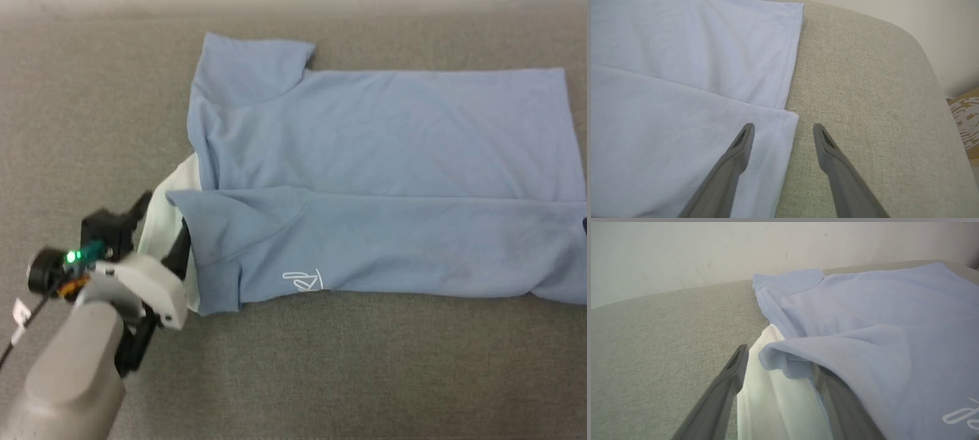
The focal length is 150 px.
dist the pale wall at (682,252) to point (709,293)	6.8 inches
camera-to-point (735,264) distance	17.0 inches
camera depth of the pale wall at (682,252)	14.8 inches
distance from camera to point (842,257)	19.7 inches
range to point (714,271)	16.9 inches
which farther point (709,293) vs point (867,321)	Point (709,293)
